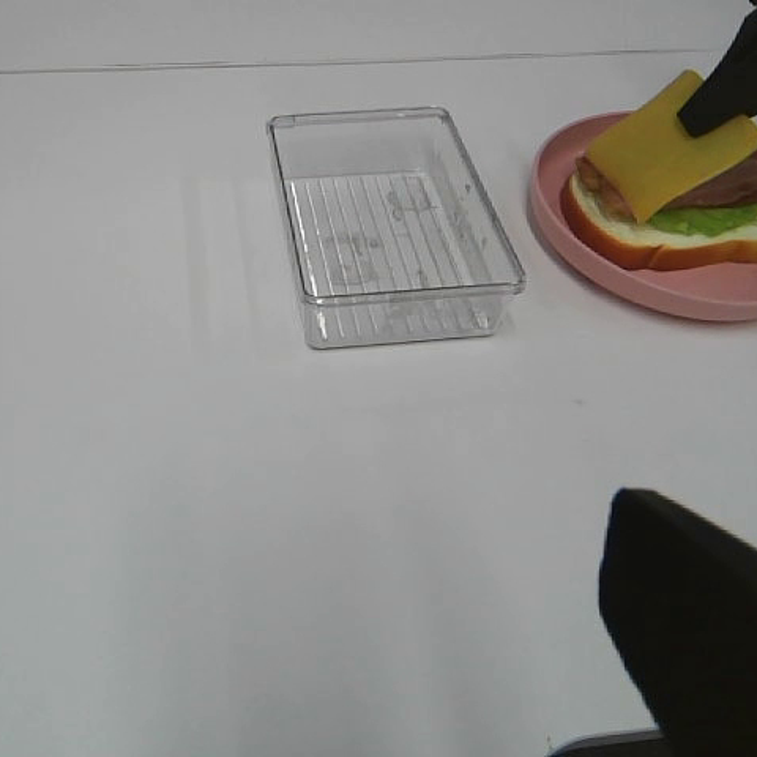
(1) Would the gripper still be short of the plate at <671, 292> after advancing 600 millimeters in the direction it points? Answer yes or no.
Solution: No
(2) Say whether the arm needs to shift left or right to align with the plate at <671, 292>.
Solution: Right, that's it.
